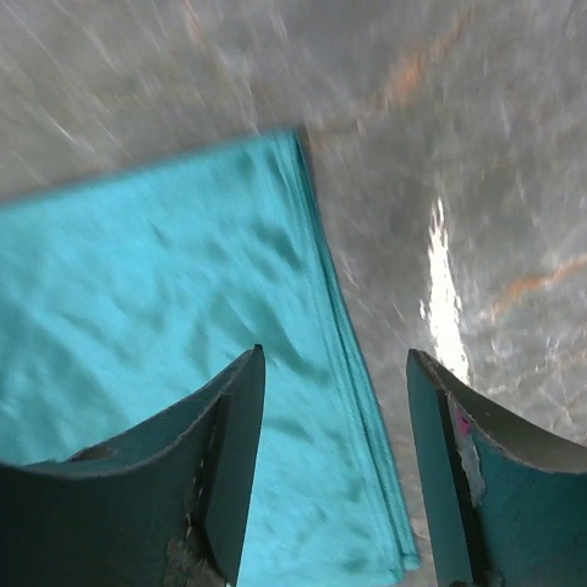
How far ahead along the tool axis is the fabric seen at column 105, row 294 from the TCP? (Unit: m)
0.063
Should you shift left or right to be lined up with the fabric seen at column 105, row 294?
left
